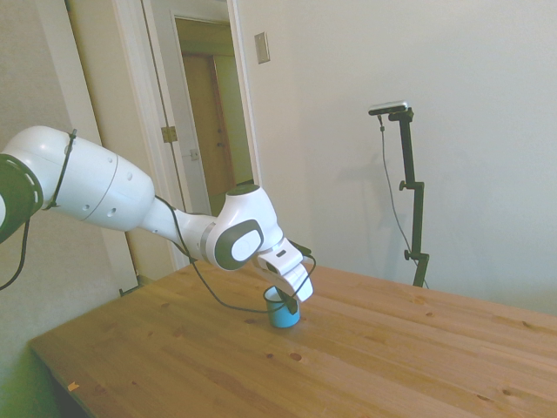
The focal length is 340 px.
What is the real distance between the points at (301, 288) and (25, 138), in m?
0.515
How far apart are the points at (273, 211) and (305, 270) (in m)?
0.137
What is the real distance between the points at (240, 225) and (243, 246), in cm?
3.7
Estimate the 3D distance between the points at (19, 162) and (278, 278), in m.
0.511
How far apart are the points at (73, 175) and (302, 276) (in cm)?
44.4
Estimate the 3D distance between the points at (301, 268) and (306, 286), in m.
0.040
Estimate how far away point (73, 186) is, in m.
0.436
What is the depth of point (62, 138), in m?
0.436
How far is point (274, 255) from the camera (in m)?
0.710
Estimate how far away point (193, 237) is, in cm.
67.9
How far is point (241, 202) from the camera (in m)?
0.661
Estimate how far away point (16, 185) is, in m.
0.361
